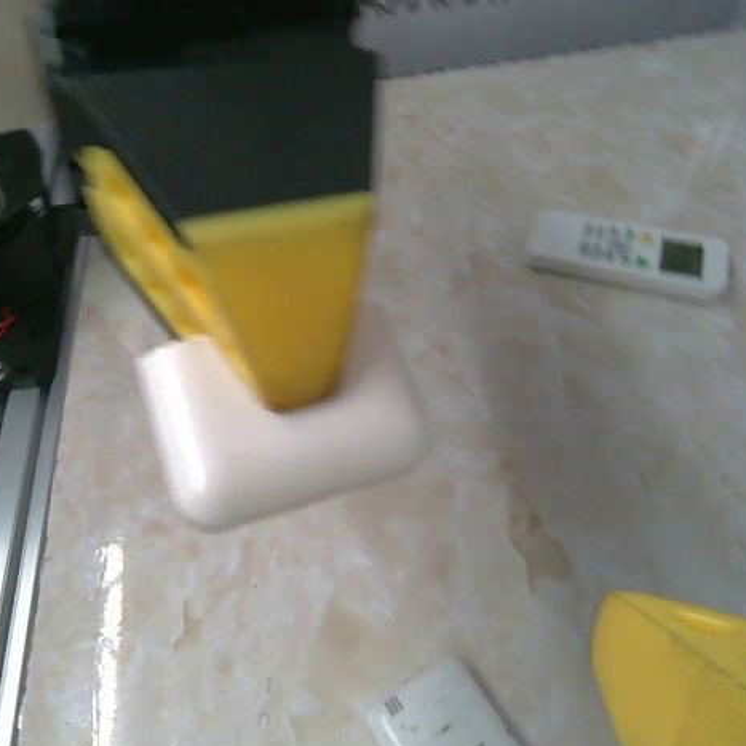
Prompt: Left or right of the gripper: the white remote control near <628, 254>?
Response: Right

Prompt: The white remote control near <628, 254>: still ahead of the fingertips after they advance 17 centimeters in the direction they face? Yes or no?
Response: Yes

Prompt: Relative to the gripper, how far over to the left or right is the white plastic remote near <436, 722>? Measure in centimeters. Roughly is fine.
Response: Right by 7 centimeters

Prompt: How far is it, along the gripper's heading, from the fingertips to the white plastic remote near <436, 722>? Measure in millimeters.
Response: Approx. 115 millimeters

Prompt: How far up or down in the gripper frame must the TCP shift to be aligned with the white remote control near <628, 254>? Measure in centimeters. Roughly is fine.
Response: Down by 3 centimeters

